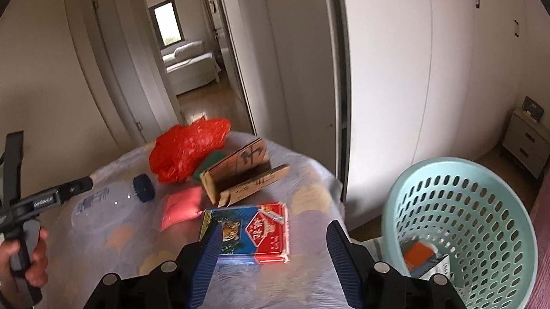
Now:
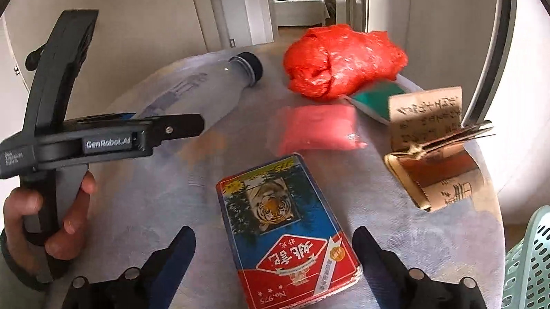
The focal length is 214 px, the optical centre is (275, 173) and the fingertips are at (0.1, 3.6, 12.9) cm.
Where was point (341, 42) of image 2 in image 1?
[175, 141]
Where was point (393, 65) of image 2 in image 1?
[215, 138]
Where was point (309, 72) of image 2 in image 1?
[163, 169]
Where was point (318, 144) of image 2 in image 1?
[175, 216]
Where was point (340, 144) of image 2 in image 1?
[187, 215]
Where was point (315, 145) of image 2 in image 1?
[174, 218]
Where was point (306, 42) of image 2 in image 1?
[155, 150]
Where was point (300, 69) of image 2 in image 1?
[158, 170]
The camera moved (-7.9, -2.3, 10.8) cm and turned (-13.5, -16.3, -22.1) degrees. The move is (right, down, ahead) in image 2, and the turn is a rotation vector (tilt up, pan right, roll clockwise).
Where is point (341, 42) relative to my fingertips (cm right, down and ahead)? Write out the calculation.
Same point in image 1: (175, 141)
Lens distortion: too large to triangulate
Depth ≈ 14.9 cm
Right of the camera ≈ 5.6 cm
Down from the camera ≈ -11.0 cm
Offset = (right, down, depth) − fingertips = (5.6, -11.0, 14.9) − (0.1, 3.6, 12.9) = (5.5, -14.6, 2.0) cm
Would closing now pinch that exact spot? no
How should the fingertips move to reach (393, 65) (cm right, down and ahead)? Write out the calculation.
Same point in image 1: (215, 138)
Lens distortion: too large to triangulate
Depth ≈ 15.9 cm
Right of the camera ≈ 11.1 cm
Down from the camera ≈ -10.1 cm
Offset = (right, down, depth) − fingertips = (11.1, -10.1, 15.9) − (0.1, 3.6, 12.9) = (11.0, -13.7, 3.0) cm
Would closing now pinch that exact spot? no
